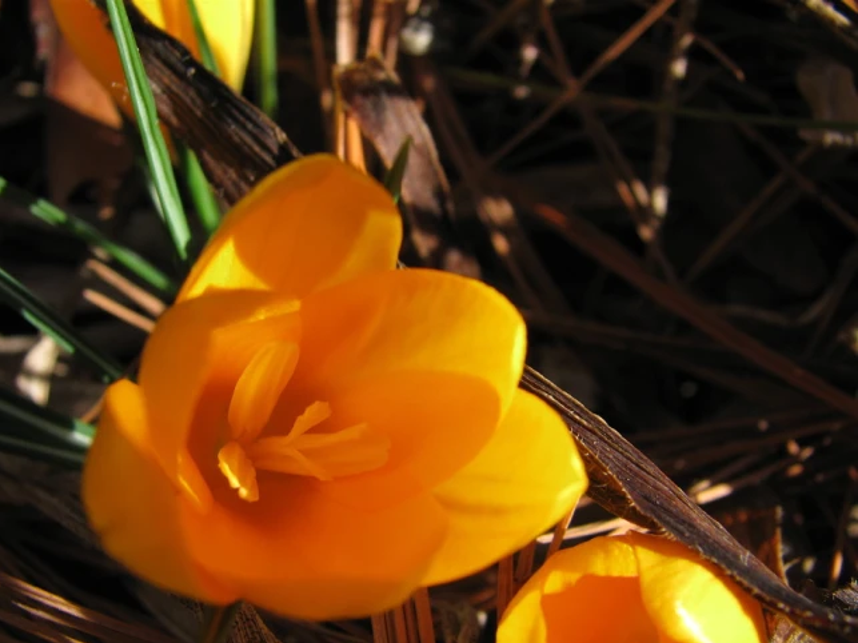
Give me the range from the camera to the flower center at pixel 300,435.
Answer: 5.4 inches.
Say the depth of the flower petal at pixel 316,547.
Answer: 5.2 inches.
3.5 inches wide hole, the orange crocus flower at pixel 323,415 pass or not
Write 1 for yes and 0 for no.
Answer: 1
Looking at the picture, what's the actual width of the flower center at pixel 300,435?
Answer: 0.6 inches.
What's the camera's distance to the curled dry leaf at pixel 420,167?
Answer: 6.7 inches.
